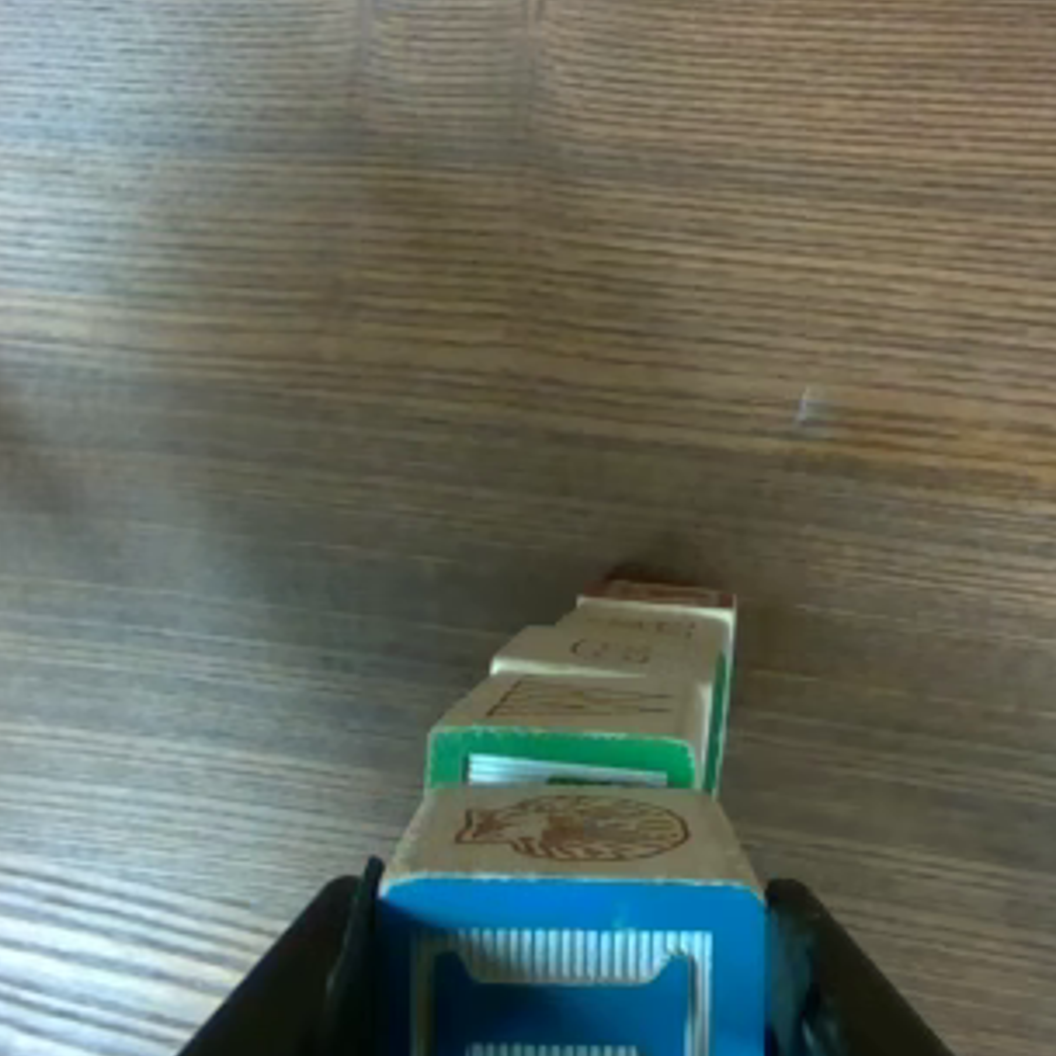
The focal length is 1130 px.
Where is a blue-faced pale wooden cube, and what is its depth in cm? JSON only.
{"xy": [571, 925], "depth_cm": 8.2}
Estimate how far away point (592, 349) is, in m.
0.240
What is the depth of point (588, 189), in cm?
23.8
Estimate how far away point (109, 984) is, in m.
0.267
